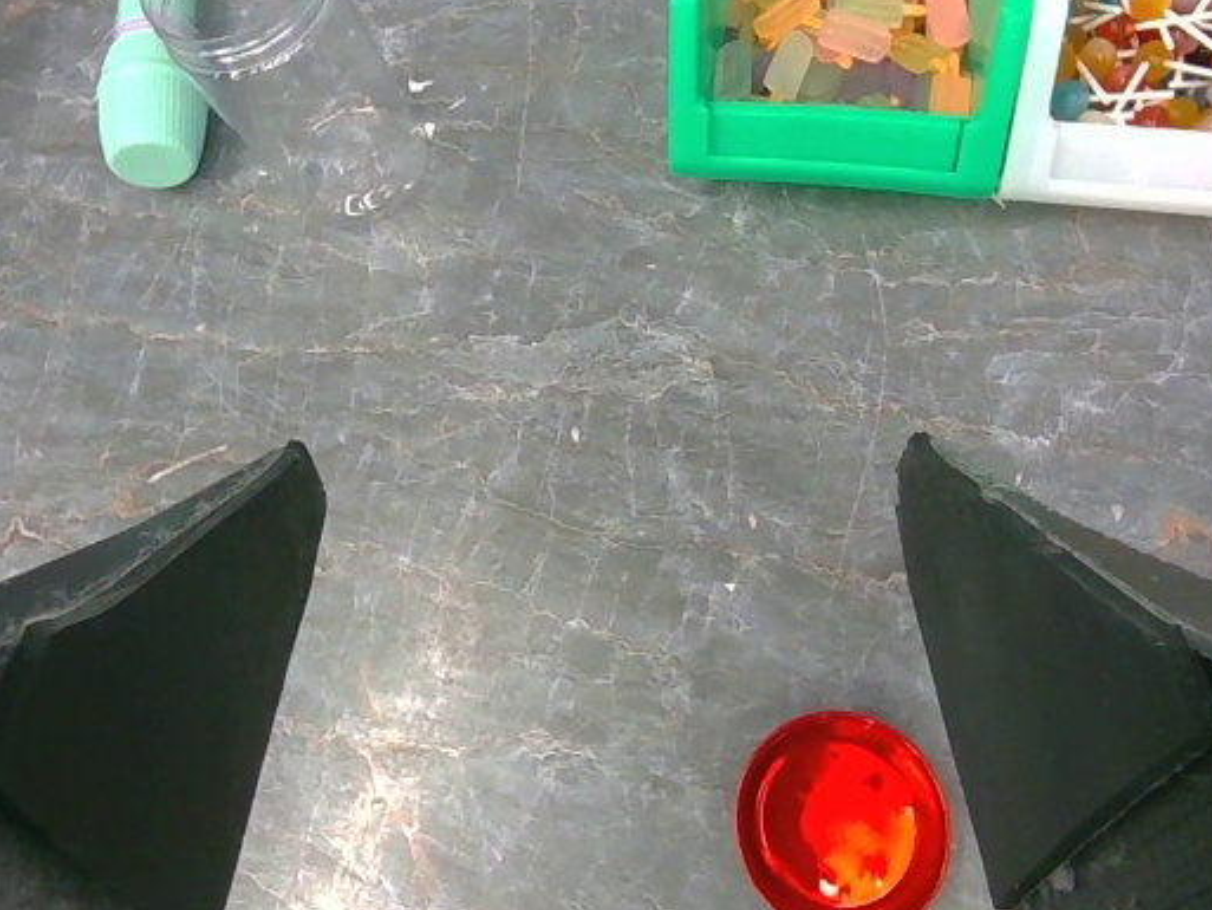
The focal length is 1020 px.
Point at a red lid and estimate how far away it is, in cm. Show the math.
Position in the image: (839, 809)
Endpoints: (735, 813), (946, 813)
Span in pixels = 946 - 735 = 211 px
Actual span: about 6.4 cm
Distance = focal length * actual span / span in pixels = 1020 * 6.4 / 211 = 30.9 cm
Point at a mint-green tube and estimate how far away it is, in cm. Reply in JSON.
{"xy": [152, 100], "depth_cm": 42.4}
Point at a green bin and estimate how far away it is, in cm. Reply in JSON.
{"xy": [861, 147], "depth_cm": 37.0}
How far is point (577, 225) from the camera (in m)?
0.418
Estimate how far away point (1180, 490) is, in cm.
34.5
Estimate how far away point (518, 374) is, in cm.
39.6
